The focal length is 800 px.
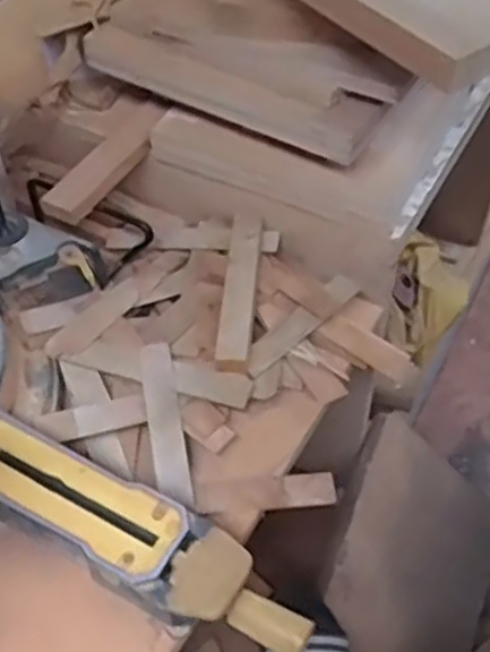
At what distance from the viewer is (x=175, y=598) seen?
0.639 m

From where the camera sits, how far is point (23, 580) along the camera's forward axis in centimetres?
72.9

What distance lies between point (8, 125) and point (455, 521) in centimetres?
95.9

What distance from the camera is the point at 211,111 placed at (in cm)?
94.0

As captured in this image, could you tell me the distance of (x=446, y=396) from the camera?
5.799 feet

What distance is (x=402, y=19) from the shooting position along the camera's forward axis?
0.688m

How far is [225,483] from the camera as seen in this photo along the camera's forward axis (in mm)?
804

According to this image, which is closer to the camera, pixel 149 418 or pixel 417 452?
pixel 149 418

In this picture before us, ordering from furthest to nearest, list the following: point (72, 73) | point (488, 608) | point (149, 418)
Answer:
point (488, 608), point (72, 73), point (149, 418)

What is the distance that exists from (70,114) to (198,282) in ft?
1.016

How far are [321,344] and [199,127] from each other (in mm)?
304

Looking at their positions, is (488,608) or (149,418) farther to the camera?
(488,608)

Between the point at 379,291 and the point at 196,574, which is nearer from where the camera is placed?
the point at 196,574

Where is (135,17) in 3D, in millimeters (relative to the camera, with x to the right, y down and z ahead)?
(-126, -354, 927)

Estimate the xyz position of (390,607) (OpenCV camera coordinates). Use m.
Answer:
(0.205, 0.395, 1.107)

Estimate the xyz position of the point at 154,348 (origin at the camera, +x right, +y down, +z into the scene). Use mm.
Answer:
(-97, 24, 851)

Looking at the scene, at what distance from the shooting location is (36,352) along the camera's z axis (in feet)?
2.800

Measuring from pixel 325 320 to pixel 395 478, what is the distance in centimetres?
40.2

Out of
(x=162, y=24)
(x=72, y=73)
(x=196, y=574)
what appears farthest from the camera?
(x=72, y=73)

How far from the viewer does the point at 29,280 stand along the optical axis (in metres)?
0.881

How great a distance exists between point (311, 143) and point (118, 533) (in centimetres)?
45.6

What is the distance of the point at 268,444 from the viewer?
0.837 meters

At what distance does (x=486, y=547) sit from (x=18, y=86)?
1.161 metres
